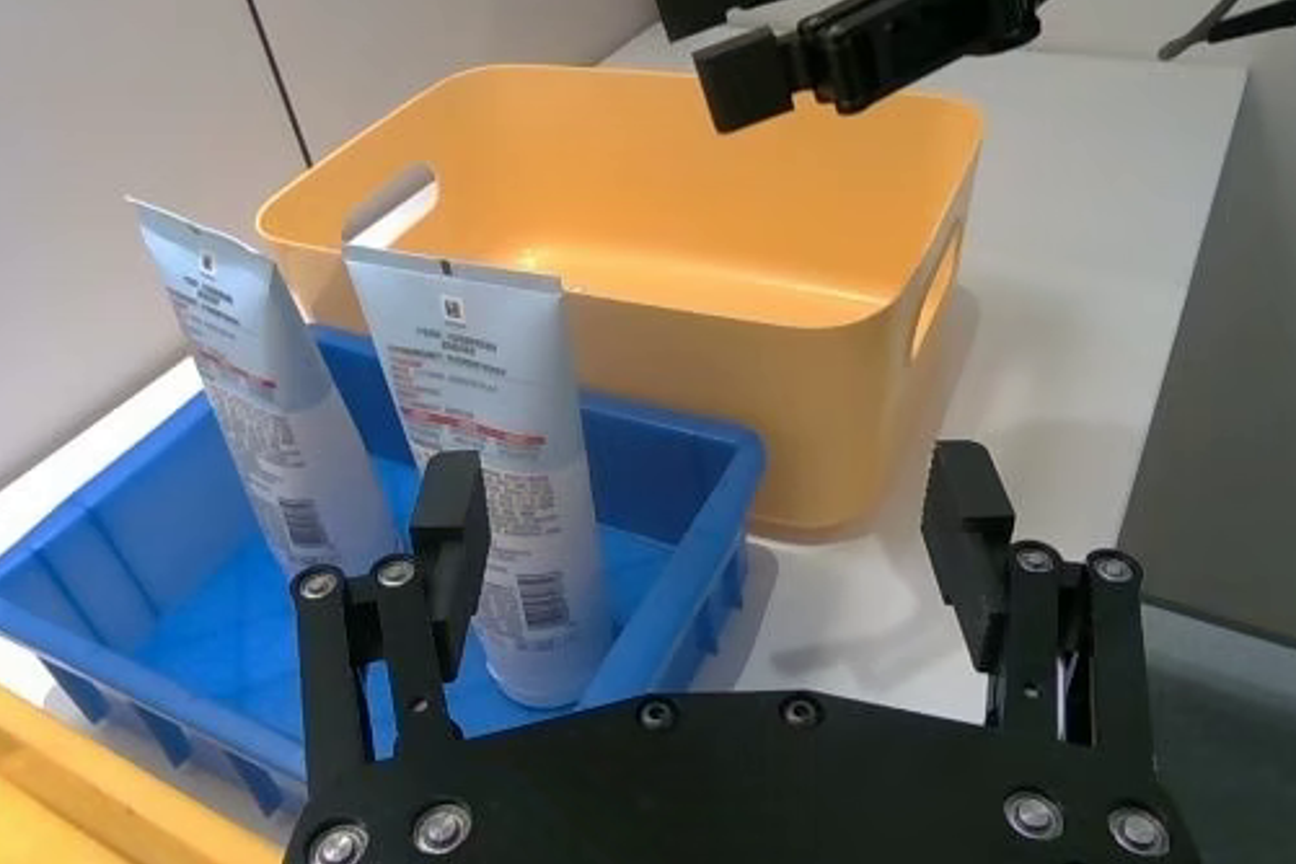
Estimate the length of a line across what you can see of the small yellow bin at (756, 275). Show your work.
Physical size ≈ 31.2 cm
Edge pixels: (266, 207), (938, 329)
Size in pixels = √((938 - 266)² + (329 - 207)²) = 683 px
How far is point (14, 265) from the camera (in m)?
0.476
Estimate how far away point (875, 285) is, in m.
0.562
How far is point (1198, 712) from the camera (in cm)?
115.0
